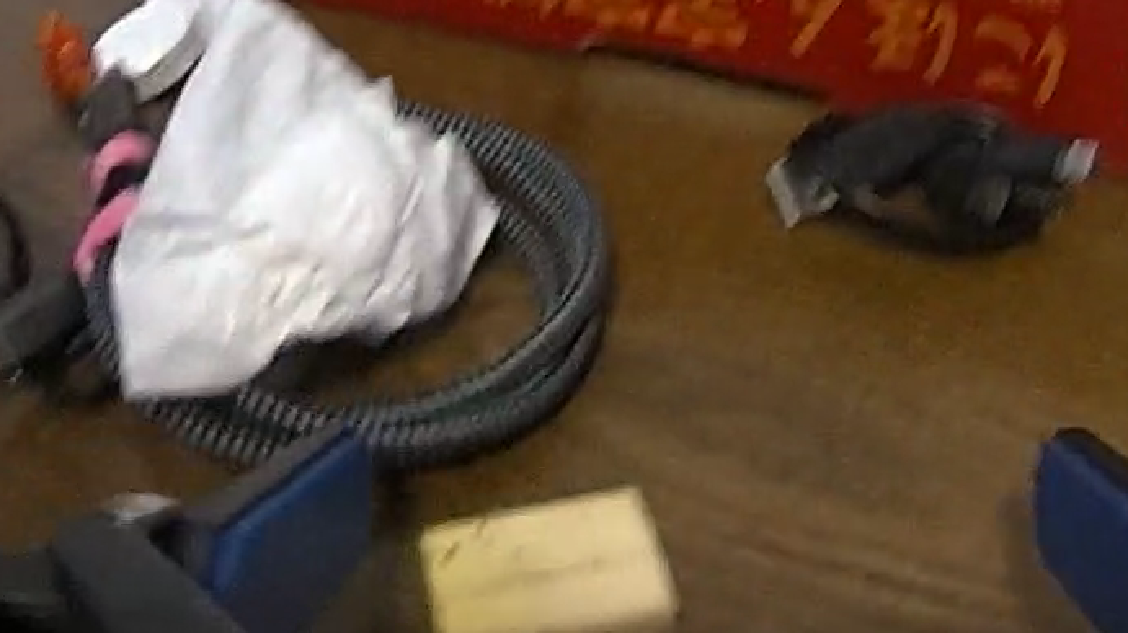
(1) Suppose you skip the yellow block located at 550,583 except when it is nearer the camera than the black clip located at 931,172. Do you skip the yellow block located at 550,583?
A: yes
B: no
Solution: B: no
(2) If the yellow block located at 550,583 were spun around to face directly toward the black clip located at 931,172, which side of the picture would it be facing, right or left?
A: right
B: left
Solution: A: right
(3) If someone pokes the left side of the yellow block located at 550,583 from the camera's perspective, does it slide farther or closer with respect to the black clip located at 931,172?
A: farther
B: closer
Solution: B: closer
